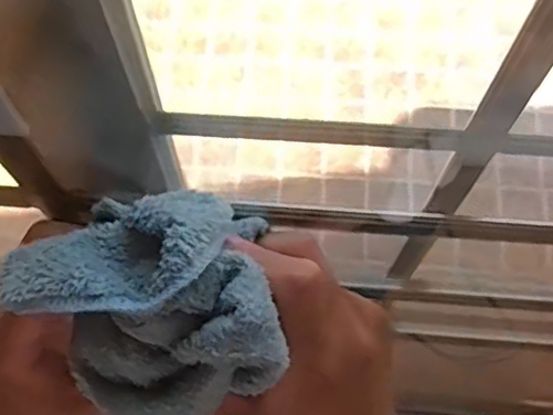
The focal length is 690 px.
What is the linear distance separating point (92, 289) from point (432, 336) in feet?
1.220

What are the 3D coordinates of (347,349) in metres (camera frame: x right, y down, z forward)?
(0.027, 0.055, 0.270)

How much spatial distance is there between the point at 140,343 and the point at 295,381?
2.43 inches

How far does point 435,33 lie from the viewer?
1.739 meters

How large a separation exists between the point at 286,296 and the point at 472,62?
158.0 centimetres

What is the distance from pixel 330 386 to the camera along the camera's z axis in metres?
0.270

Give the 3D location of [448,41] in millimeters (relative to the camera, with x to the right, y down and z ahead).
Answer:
(429, -415, 1732)

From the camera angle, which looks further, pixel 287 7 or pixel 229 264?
pixel 287 7

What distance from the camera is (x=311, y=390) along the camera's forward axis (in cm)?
27.2

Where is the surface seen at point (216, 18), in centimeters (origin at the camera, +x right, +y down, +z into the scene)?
(-15.4, -48.9, 176.2)

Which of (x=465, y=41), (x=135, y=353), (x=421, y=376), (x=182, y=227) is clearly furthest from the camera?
(x=465, y=41)

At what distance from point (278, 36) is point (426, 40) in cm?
36.9

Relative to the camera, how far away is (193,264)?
22.9 cm

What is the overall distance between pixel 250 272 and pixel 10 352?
4.24 inches

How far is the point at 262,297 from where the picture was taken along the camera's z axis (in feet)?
0.792

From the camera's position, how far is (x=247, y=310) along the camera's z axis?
0.236m

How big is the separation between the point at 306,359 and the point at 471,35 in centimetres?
161.8

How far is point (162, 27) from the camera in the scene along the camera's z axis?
174.0 cm

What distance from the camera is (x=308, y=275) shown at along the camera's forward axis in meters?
0.259

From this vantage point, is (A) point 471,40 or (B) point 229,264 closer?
(B) point 229,264

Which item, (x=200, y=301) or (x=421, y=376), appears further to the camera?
(x=421, y=376)

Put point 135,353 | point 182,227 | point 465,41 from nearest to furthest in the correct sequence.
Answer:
1. point 182,227
2. point 135,353
3. point 465,41

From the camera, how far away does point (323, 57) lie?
172.1cm
